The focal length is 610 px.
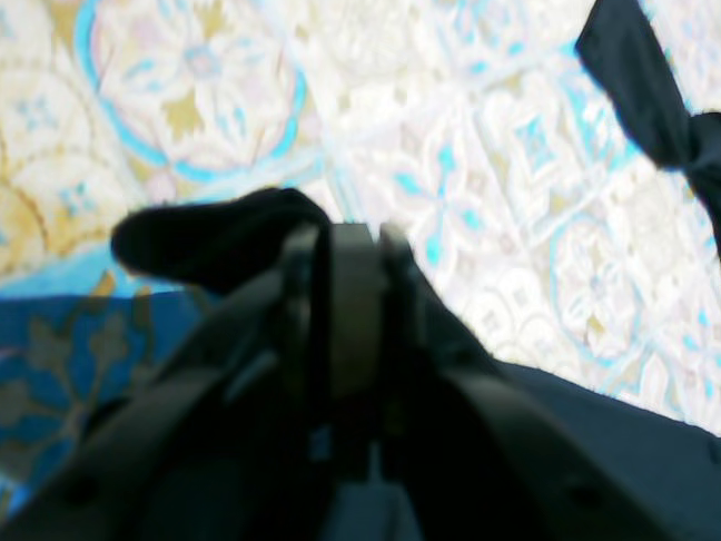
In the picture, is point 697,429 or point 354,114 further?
point 697,429

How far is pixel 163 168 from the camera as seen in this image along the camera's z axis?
209 mm

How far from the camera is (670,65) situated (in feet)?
1.480

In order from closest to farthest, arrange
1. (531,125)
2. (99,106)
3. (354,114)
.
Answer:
(99,106) → (354,114) → (531,125)

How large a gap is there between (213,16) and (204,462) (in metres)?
0.205

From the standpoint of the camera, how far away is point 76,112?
0.196 metres

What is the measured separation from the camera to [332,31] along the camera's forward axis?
0.270 meters

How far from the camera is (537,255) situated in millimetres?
321

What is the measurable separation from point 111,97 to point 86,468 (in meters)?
0.169

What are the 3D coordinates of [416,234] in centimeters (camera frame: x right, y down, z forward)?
(2.5, -1.6, 27.2)

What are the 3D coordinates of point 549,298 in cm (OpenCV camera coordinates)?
(9.9, 1.5, 31.9)

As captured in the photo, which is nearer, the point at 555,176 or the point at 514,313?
the point at 514,313

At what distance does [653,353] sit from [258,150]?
10.61 inches

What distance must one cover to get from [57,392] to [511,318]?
205 mm

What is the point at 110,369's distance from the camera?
0.183m

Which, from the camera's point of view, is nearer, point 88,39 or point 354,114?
point 88,39

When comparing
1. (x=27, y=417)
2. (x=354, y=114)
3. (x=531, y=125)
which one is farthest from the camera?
(x=531, y=125)

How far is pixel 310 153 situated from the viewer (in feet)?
0.813

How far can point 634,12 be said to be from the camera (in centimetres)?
43.2

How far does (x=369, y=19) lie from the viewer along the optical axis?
286mm

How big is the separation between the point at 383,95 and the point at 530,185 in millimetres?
101

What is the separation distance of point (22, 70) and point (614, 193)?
1.064ft

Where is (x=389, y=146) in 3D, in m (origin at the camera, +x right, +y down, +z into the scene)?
(0.013, -0.055, 0.275)
